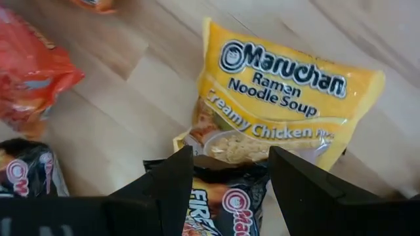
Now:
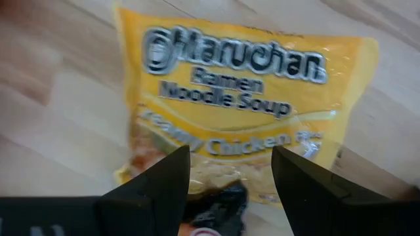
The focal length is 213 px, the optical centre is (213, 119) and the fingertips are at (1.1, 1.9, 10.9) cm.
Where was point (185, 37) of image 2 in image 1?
[253, 50]
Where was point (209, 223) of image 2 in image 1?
[240, 186]
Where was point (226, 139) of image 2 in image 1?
[266, 126]
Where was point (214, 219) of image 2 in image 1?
[244, 185]
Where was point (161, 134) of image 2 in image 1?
[221, 114]
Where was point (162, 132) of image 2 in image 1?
[222, 113]
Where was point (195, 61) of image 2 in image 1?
[257, 68]
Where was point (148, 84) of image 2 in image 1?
[221, 78]
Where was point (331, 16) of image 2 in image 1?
[355, 51]
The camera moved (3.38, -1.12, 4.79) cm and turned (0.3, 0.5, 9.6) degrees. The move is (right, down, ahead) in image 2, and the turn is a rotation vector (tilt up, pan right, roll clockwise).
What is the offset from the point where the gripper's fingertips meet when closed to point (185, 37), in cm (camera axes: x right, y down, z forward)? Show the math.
Match in image 1: (253, 50)
Lens distortion: small
Corrected for the turn = (253, 50) rotated by (-0.3, -0.5, -9.6) degrees = (239, 46)
Parallax in x = 239 - 185 = 54 px
Pixels from centre = 239 - 213 = 26 px
Depth = (focal length * move right - pixels from centre * move ahead) / parallax = (213 * 3.38 - 26 * 4.79) / 54 = (719.94 - 124.54) / 54 = 595.4 / 54 = 11.0 cm
Right of the camera = (x - centre x) * depth / focal length = (185 - 213) * 11.0 / 213 = -1.4 cm
Down from the camera = (y - centre y) * depth / focal length = (37 - 119) * 11.0 / 213 = -4.2 cm
From the fingertips = (right, down, depth) - fingertips = (-1.4, -4.2, 11.0) - (1.1, 1.9, 10.9) = (-2.5, -6.1, 0.1) cm
Between the fingers? no
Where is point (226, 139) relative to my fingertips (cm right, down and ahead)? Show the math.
Match in image 1: (266, 126)
Lens distortion: small
Corrected for the turn = (266, 126) rotated by (-0.3, -0.5, -9.6) degrees = (265, 118)
Parallax in x = 265 - 226 = 39 px
Pixels from centre = 265 - 213 = 52 px
Depth = (focal length * move right - pixels from centre * move ahead) / parallax = (213 * 3.38 - 52 * 4.79) / 39 = (719.94 - 249.08) / 39 = 470.86 / 39 = 12.1 cm
Right of the camera = (x - centre x) * depth / focal length = (226 - 213) * 12.1 / 213 = 0.7 cm
Down from the camera = (y - centre y) * depth / focal length = (139 - 119) * 12.1 / 213 = 1.1 cm
From the fingertips = (right, down, depth) - fingertips = (0.7, 1.1, 12.1) - (1.1, 1.9, 10.9) = (-0.4, -0.8, 1.2) cm
Between the fingers? maybe
